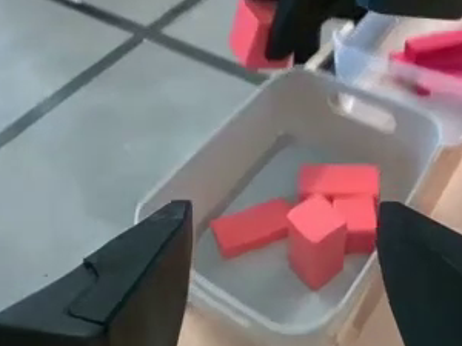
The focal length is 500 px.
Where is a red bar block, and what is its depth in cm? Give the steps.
Pixel: (362, 219)
Edge pixels: (354, 197), (354, 252)
Size in the image = 252 − 197 = 55 px
Real size ≈ 4.0 cm
Depth = focal length × real size ÷ size in the image = 500 × 4.0 ÷ 55 = 36.4 cm
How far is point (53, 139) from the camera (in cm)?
169.1
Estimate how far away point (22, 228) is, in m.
1.434
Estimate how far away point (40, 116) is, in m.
1.783
